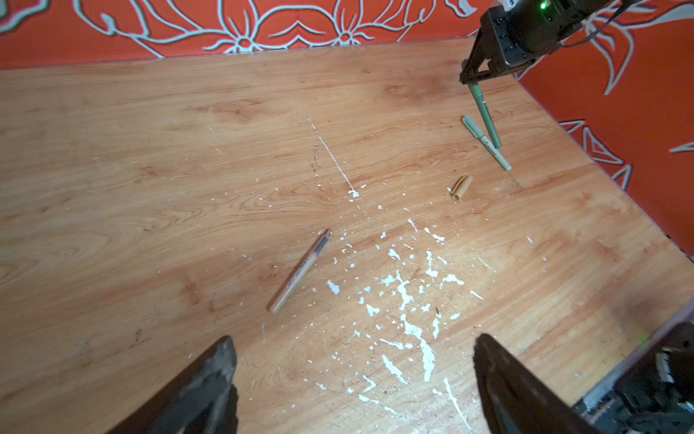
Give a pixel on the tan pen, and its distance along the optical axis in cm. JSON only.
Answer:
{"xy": [300, 270], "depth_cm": 31.0}

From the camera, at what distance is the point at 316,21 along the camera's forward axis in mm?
545

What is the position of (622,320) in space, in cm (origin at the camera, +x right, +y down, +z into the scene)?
(40.2, 15.7, 36.4)

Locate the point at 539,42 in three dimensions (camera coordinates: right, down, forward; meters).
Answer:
(0.210, -0.175, 0.275)

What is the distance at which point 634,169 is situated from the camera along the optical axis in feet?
1.780

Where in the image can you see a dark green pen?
(485, 112)

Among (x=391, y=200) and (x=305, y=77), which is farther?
(x=305, y=77)

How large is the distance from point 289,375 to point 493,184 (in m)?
0.431

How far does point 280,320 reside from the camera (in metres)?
0.289

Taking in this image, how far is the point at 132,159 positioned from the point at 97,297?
0.182 meters

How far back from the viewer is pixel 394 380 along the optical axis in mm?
280

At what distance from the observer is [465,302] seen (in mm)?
337

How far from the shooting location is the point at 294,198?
1.208 ft

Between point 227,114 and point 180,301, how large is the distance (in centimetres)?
28.9

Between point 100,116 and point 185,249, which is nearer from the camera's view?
point 185,249

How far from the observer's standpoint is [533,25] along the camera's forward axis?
0.265m

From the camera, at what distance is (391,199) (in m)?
0.396

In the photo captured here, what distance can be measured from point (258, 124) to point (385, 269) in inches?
12.29

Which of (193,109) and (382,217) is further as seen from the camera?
(193,109)
